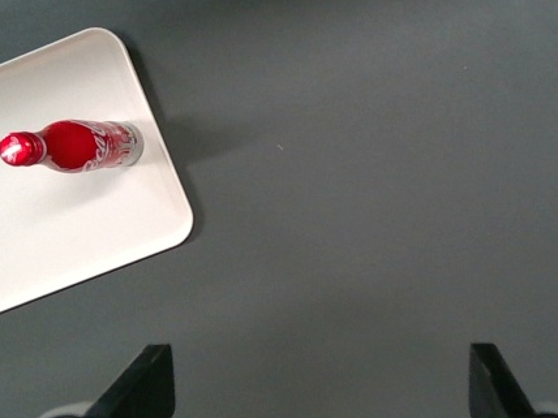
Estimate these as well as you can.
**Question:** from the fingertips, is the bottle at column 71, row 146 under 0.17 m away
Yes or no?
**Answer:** No.

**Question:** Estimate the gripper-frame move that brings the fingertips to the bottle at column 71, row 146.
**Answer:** Left: 0.235 m; up: 0.046 m; forward: 0.292 m.

